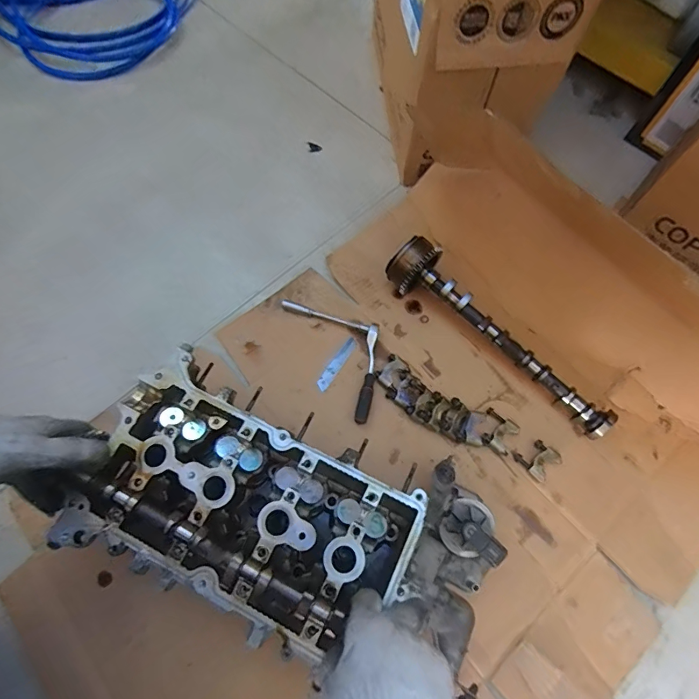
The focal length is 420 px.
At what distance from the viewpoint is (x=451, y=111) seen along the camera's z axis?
2.117 ft

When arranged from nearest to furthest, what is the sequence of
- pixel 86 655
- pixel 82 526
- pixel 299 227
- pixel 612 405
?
pixel 82 526, pixel 86 655, pixel 612 405, pixel 299 227

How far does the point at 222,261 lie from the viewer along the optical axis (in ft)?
2.381

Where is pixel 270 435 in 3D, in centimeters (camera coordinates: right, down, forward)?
(-8.6, 9.4, 45.6)

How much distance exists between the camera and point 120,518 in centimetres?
42.3

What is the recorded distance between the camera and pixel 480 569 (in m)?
0.462

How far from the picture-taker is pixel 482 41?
55.4 cm

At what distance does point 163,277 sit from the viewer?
69.5cm

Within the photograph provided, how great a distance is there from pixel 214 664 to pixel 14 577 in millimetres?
261

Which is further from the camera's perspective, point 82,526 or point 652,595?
point 652,595

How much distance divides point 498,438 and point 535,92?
20.43 inches

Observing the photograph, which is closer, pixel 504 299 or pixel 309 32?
pixel 504 299

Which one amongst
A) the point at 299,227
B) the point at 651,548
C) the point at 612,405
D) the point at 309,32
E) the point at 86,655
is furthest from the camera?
the point at 309,32

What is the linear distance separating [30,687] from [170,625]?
0.160 meters

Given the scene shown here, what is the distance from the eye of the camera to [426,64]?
581 mm

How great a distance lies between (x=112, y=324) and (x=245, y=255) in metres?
0.242

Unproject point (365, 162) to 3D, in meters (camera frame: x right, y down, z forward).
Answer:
(0.032, -0.365, 0.813)

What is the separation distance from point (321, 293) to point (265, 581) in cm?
42.0

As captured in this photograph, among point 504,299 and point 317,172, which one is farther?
point 317,172

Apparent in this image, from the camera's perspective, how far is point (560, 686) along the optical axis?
0.460 m

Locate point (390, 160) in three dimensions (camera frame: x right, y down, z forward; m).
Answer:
(0.080, -0.367, 0.810)

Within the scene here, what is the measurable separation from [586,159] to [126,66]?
1.044 meters

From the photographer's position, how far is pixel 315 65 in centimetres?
99.3
